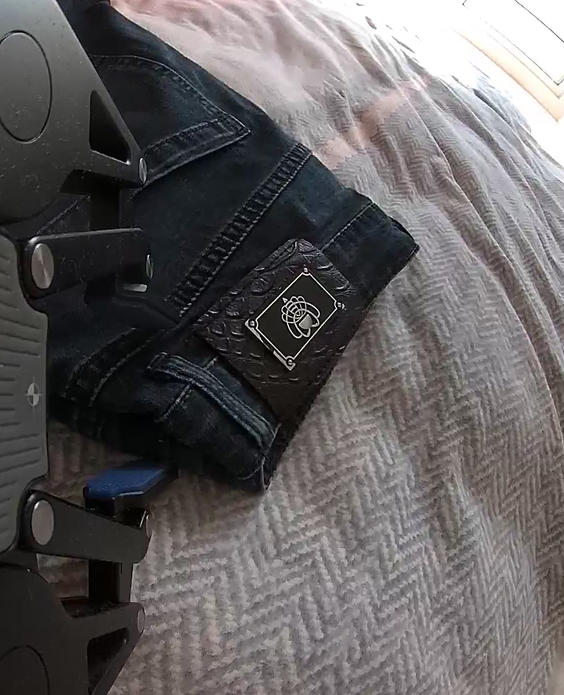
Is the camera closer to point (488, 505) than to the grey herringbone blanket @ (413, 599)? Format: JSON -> {"value": false}
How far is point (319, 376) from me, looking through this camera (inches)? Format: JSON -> {"value_in": 7.5}
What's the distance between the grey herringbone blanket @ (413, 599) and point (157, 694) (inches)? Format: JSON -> {"value_in": 4.3}
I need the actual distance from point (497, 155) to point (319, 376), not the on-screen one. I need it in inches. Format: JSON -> {"value_in": 22.1}
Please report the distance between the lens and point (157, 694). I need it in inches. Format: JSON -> {"value_in": 3.8}
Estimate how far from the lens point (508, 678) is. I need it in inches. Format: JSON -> {"value_in": 5.8}
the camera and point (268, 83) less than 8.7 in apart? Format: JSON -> {"value": false}
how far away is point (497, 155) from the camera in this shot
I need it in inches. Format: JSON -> {"value_in": 21.6}
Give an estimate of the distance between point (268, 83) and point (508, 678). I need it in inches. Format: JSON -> {"value_in": 20.0}
